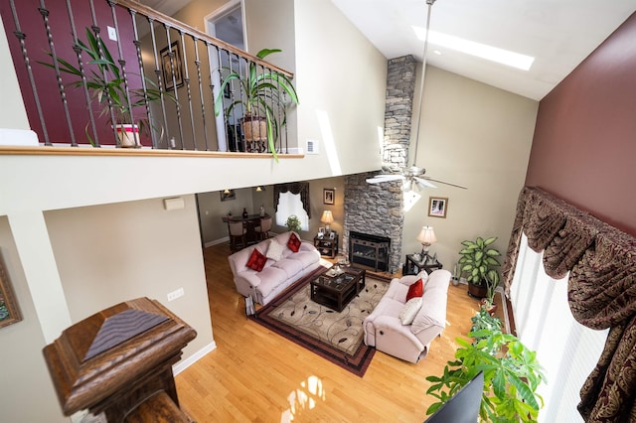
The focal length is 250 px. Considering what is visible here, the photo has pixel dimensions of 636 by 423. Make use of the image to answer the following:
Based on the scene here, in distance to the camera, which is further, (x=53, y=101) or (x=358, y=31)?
(x=358, y=31)

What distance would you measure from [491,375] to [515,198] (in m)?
3.91

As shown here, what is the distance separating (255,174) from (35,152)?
4.43 feet

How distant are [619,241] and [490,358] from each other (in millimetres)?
1104

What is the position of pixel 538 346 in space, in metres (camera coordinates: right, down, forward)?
(2.27, 1.39, 2.54)

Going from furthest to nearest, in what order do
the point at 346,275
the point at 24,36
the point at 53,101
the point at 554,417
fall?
the point at 346,275, the point at 53,101, the point at 554,417, the point at 24,36

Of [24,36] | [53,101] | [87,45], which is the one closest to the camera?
[24,36]

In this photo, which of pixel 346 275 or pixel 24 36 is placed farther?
pixel 346 275

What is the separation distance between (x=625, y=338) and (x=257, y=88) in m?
2.87

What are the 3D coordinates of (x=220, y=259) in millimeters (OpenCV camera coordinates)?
(-2712, 1335, 6816)

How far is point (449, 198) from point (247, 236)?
5.71 m

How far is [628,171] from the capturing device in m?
1.44

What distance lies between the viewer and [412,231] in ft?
18.4

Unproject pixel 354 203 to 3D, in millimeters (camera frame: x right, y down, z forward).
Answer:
(891, -208, 6047)

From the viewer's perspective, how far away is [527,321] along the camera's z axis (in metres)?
2.99

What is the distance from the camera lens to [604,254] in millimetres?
1298

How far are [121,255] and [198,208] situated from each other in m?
4.97

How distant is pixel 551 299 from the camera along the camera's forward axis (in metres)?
2.41

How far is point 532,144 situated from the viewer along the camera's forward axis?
164 inches

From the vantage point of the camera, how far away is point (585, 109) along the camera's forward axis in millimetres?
2094

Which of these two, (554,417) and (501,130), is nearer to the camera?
(554,417)

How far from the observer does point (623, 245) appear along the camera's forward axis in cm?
122

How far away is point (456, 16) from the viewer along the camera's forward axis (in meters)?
2.50
